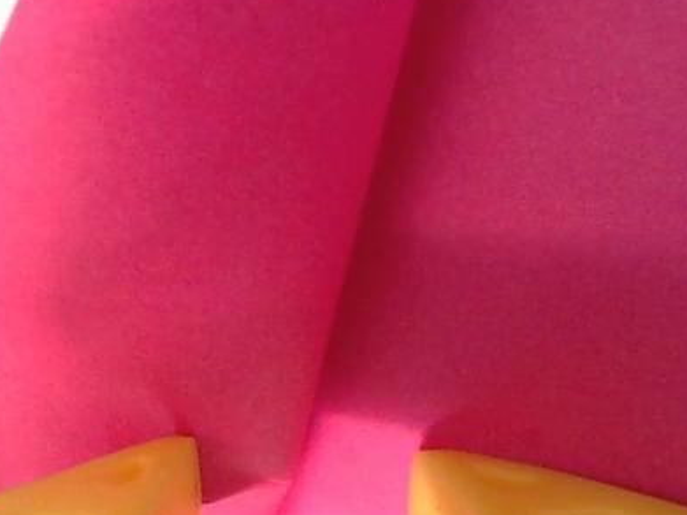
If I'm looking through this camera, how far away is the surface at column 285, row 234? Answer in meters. The depth is 0.087m.
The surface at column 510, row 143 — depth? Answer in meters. The depth is 0.070m.
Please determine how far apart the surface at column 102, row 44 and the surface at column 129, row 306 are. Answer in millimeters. Approximately 34mm.
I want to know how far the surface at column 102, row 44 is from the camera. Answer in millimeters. Maybe 83mm.
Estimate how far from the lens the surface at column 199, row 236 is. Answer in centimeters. About 8.9cm.
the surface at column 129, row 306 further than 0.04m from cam Yes.
